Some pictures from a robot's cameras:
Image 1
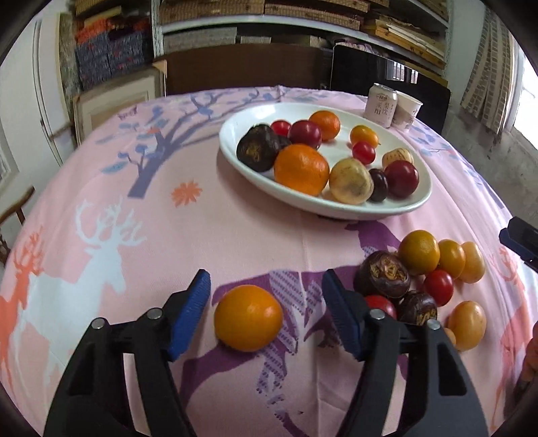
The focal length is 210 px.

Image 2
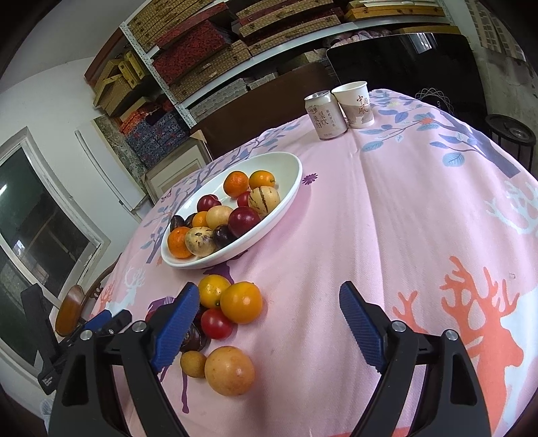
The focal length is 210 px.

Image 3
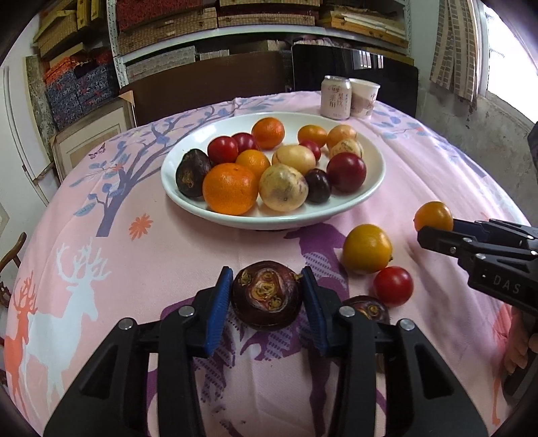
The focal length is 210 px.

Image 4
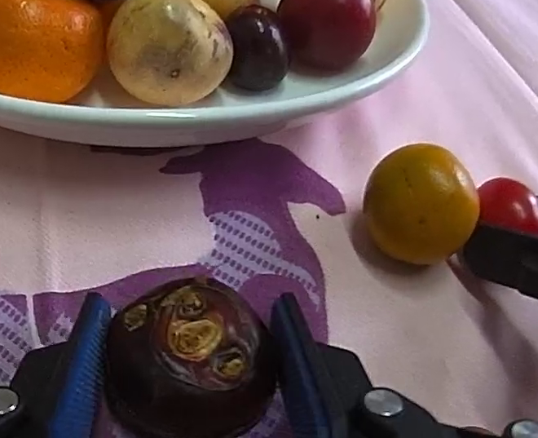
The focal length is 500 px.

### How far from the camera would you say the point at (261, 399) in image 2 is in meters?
0.119 metres

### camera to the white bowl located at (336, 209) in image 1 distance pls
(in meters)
0.135 metres

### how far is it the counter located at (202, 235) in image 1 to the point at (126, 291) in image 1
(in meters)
0.076 metres

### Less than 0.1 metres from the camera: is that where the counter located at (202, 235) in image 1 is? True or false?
false

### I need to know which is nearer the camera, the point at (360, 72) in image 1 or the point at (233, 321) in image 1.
the point at (233, 321) in image 1

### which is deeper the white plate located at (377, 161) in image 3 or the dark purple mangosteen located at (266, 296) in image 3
the white plate

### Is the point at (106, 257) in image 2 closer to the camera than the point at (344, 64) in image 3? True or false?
true

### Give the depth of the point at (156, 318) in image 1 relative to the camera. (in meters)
0.068 metres

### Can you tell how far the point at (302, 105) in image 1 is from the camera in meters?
0.299 metres

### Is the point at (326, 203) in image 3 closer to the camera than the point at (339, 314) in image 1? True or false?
false

